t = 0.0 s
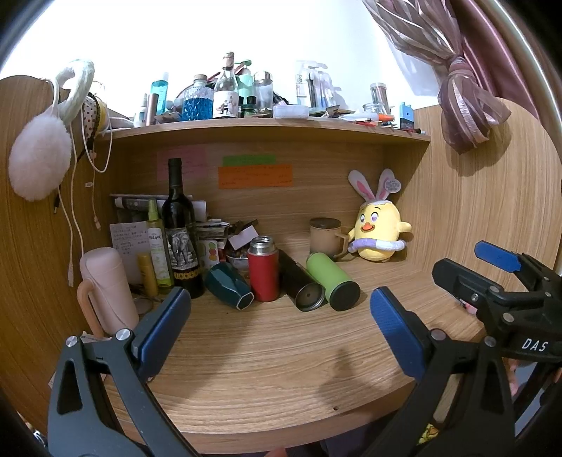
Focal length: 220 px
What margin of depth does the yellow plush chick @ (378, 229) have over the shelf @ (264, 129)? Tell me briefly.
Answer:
0.167 metres.
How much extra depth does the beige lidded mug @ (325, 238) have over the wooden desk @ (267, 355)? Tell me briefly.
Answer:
The beige lidded mug @ (325, 238) sits 0.291 metres further back.
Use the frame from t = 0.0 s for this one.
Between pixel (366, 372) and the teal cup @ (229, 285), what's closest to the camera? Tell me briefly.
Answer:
Pixel (366, 372).
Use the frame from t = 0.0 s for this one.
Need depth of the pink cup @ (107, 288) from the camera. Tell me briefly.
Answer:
Maybe 0.246 metres.
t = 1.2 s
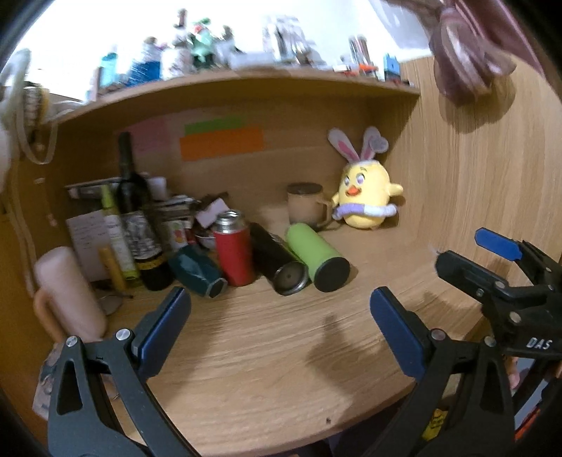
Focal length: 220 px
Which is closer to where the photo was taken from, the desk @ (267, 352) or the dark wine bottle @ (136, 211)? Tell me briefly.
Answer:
The desk.
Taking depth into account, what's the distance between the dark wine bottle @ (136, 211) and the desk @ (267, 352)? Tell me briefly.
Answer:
Approximately 0.295 metres.
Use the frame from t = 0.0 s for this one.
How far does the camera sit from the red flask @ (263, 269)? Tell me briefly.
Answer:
0.405 metres, roughly.
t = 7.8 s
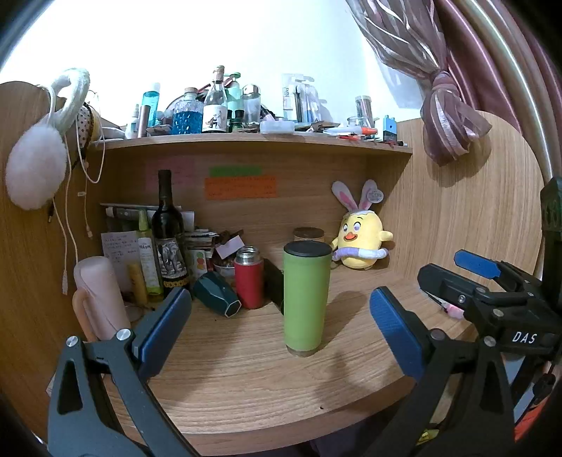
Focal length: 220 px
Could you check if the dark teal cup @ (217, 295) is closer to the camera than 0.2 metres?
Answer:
no
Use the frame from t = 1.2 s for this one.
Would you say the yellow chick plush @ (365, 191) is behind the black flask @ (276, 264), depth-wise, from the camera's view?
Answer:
yes
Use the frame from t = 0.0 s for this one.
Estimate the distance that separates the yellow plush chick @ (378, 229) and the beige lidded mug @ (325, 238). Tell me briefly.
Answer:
About 0.148 metres apart.
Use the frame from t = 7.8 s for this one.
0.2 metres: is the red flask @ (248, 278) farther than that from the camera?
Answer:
yes
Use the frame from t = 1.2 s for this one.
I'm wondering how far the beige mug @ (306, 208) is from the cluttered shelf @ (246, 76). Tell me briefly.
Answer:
Roughly 0.331 metres.
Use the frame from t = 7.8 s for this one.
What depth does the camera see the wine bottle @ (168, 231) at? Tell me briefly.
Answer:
It's 0.388 metres away.
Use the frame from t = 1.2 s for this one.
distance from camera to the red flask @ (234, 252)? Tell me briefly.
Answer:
0.341 metres, roughly.
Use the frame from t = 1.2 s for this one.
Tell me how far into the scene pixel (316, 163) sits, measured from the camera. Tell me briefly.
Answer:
I'd say 0.575 metres.
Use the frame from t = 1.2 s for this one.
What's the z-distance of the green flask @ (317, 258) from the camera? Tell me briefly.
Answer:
Somewhere near 0.334 metres.
